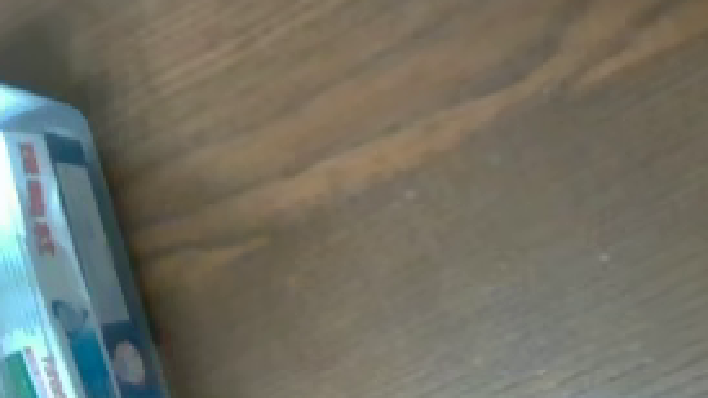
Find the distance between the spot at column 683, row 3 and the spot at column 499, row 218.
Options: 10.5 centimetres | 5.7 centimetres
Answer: 10.5 centimetres
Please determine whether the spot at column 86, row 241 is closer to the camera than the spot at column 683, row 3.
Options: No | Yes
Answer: No
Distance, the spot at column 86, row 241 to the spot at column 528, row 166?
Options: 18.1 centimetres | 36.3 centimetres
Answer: 18.1 centimetres
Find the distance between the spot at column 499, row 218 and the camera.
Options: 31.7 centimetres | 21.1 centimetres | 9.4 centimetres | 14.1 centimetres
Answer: 31.7 centimetres
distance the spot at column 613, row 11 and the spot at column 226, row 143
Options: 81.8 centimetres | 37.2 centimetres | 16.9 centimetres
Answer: 16.9 centimetres
